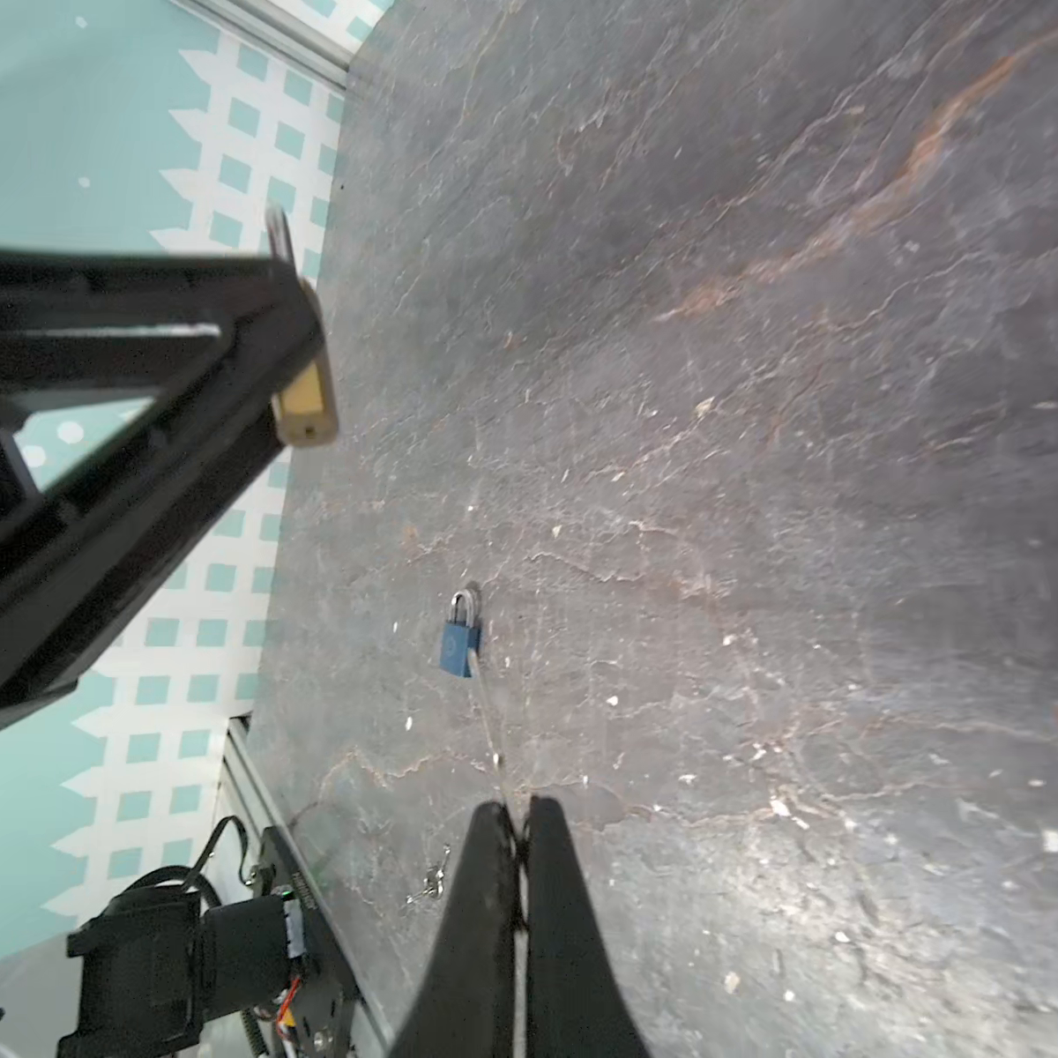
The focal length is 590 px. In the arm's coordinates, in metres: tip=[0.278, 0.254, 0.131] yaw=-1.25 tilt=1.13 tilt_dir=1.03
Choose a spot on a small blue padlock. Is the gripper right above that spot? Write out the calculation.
Small blue padlock: at (461, 633)
Going straight down, the gripper lands at: (866, 777)
Offset right in the picture ≈ -0.190 m
Offset up in the picture ≈ 0.050 m
Picture right, in the arm's axes = (cos(yaw), sin(yaw)) = (cos(-1.25), sin(-1.25)) = (0.315, -0.949)
Picture up, in the arm's axes = (-sin(yaw), cos(yaw)) = (0.949, 0.315)
Move = offset right · picture right + offset up · picture up = -0.190 · (0.315, -0.949) + 0.050 · (0.949, 0.315) = (-0.012, 0.196) m
Target = tip + move = (0.278, 0.254) + (-0.012, 0.196) = (0.266, 0.450) m
Length of the move = √((-0.012)² + 0.196²) = 0.196 m
Lined up (within 0.02 m)? 0.196 ≥ 0.02, so no
